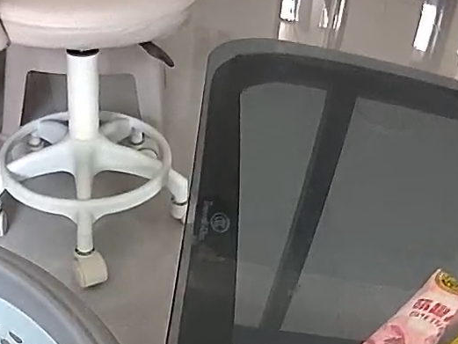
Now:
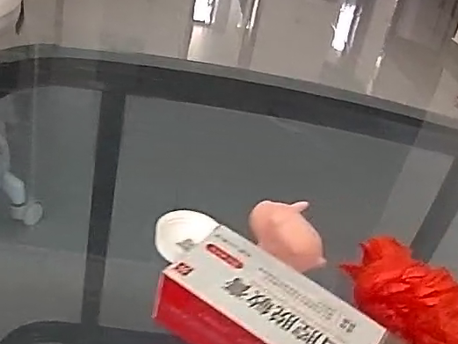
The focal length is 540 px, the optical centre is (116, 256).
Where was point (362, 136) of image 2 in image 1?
out of view
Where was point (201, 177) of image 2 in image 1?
out of view
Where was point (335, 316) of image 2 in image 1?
out of view
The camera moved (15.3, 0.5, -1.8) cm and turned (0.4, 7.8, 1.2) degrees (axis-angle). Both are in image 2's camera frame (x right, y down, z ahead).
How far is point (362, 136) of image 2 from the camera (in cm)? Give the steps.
Match in image 1: out of view, so can't triangulate
Depth ≈ 50.1 cm
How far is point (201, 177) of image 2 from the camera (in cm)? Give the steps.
Match in image 1: out of view, so can't triangulate
Depth ≈ 40.4 cm
